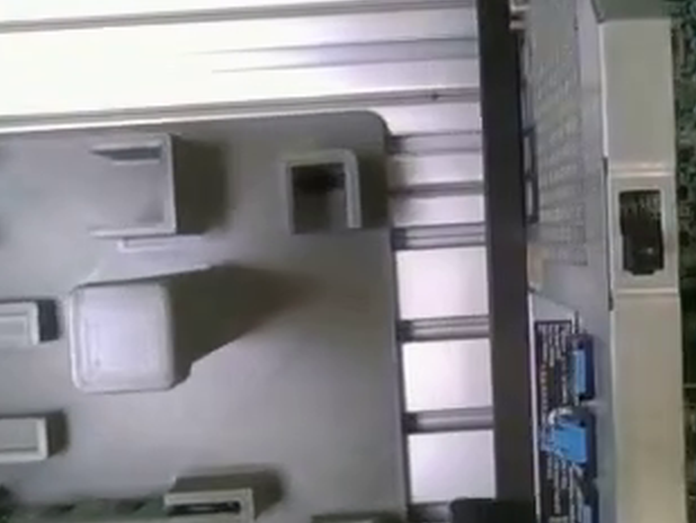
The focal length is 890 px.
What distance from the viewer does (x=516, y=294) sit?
0.358 metres

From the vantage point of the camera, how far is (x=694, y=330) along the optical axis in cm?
35.0

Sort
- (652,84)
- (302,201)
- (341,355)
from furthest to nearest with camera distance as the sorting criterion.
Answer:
(341,355), (302,201), (652,84)

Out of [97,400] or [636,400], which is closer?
[636,400]

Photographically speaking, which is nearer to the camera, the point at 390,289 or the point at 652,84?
the point at 652,84

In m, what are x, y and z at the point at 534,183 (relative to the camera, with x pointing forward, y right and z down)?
(0.331, 0.071, -0.029)

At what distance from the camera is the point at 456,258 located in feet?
1.234

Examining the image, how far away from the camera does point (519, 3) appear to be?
0.340 metres

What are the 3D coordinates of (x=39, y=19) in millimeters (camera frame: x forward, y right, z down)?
(388, -131, -103)

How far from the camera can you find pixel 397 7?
376 mm

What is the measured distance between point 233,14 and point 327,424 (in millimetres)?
178

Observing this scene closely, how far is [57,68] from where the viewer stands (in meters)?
0.388

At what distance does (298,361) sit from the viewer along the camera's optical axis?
0.375 m

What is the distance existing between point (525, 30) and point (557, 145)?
0.076 metres

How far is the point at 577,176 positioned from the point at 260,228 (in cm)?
16.7

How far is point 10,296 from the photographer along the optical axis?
1.249 ft

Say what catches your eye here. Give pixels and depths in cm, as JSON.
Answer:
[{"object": "grey holder plate", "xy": [271, 379], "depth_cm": 37.5}]

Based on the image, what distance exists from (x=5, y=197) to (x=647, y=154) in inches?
10.94
